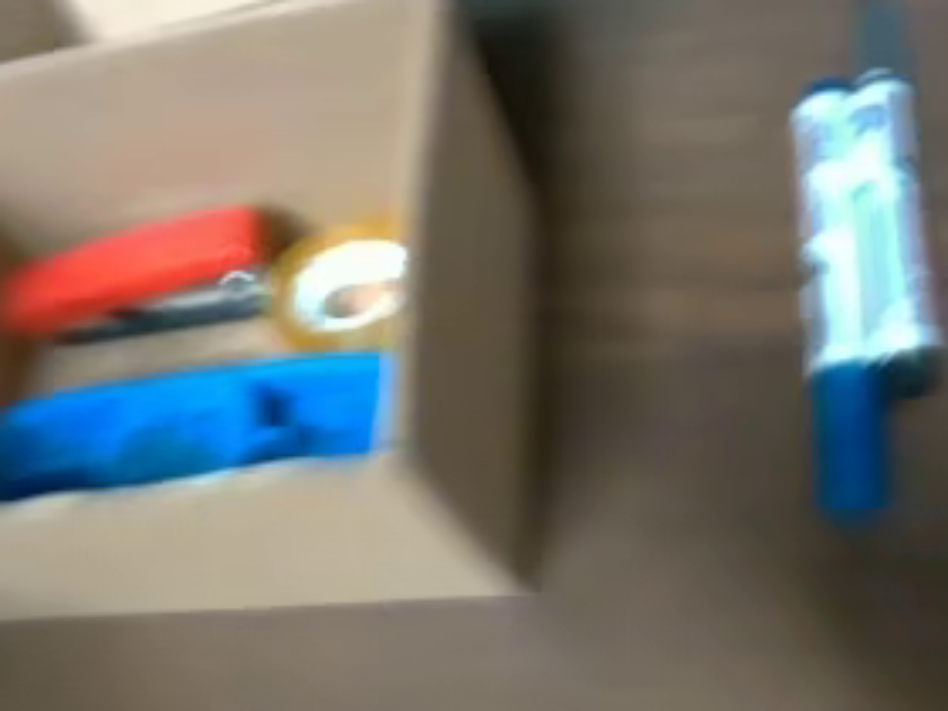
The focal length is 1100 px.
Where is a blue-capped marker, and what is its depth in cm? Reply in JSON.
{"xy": [851, 123], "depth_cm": 32.0}
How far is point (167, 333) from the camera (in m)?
0.374
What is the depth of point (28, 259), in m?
0.394
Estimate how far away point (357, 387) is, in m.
0.325
